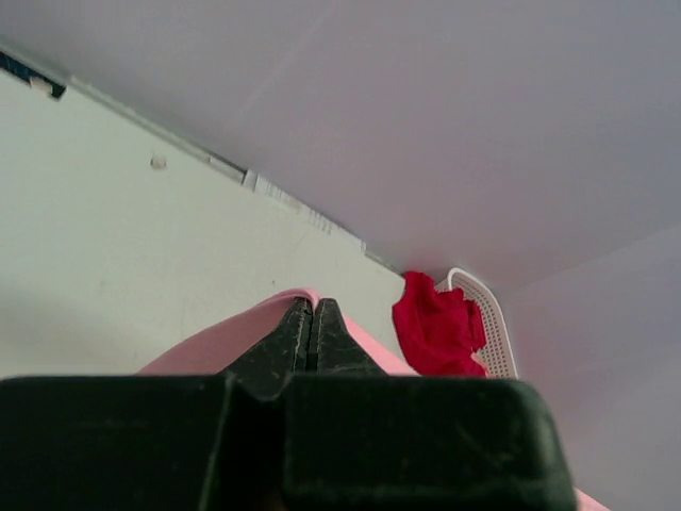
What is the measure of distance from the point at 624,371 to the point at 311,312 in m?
0.960

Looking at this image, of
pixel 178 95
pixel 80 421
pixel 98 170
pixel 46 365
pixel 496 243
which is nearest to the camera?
pixel 80 421

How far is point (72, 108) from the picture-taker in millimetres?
597

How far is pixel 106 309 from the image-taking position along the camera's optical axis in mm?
514

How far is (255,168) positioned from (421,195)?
1.096 feet

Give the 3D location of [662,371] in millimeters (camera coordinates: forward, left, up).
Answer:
(797, -637, -215)

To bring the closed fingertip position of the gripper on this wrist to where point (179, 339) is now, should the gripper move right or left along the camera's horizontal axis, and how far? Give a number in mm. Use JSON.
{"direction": "left", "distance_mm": 201}

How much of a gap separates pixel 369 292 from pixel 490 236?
11.98 inches

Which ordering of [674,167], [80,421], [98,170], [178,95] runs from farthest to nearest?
[674,167] > [178,95] > [98,170] > [80,421]

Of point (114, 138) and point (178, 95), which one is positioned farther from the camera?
point (178, 95)

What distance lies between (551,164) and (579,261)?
13.67 inches

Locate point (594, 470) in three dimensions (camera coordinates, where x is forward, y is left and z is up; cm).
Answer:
(81.5, -51.7, -41.5)

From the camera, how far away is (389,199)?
33.90 inches

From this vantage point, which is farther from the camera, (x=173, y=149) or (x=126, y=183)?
(x=173, y=149)

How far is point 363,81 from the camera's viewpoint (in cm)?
64.8

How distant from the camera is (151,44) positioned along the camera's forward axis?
1.988 feet

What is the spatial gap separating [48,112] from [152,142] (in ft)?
0.470

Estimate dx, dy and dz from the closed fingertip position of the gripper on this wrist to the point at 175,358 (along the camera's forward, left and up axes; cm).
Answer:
(5.4, 7.2, -3.1)

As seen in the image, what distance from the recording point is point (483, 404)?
0.033 metres

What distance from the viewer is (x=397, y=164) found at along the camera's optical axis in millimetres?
784

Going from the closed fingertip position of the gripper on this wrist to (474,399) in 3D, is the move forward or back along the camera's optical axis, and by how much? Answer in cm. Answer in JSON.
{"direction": "back", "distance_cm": 11.6}

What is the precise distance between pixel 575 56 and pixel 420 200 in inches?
13.99

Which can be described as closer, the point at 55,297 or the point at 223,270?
the point at 55,297

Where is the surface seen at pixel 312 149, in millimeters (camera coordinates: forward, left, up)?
(765, 37, 201)

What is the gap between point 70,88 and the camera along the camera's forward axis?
609mm

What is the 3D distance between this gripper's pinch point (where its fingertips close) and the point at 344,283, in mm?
696

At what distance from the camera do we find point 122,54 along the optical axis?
0.622 meters
